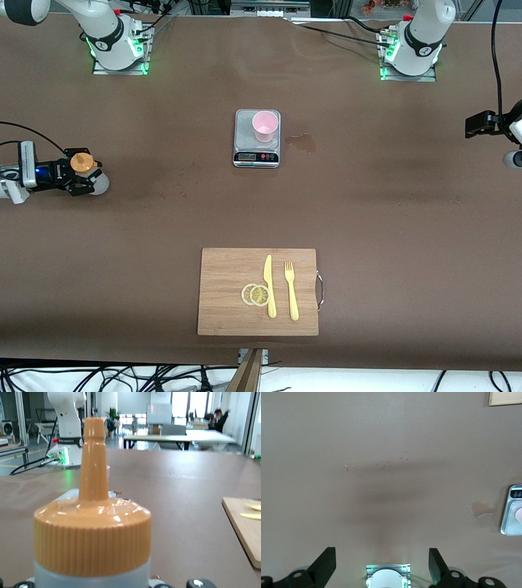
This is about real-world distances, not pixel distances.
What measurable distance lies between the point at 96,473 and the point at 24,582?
7.2 centimetres

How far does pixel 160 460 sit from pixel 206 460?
28.7 centimetres

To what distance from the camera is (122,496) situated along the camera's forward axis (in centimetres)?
73.4

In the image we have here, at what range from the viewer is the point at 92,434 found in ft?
0.327

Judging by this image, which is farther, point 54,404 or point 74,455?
point 74,455

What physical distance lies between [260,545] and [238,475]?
2.161 ft

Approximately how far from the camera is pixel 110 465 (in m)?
1.173

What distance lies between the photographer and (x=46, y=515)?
91 millimetres

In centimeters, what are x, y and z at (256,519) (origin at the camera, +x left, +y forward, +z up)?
(-30.2, 55.9, -7.2)

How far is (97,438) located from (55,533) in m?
0.046

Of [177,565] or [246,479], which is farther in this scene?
[246,479]

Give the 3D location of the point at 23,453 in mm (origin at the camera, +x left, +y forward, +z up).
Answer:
(987, 1972, 340)

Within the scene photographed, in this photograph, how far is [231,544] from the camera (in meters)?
0.480

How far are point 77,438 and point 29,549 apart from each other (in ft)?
2.541

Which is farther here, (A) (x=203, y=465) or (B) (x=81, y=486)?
(A) (x=203, y=465)

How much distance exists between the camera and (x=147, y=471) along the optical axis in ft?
3.504

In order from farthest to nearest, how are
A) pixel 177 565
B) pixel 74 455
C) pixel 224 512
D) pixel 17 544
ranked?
pixel 74 455 → pixel 224 512 → pixel 17 544 → pixel 177 565

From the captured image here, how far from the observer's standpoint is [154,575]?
37.6cm

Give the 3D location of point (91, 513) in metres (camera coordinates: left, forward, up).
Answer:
(0.017, 0.094, -0.010)

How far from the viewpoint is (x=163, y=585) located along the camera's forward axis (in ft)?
0.388

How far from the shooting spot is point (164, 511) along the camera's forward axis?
63.3 centimetres

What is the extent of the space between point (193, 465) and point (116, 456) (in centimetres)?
48.8

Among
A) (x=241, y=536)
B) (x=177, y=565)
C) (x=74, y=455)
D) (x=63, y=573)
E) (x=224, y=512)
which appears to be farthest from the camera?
(x=74, y=455)
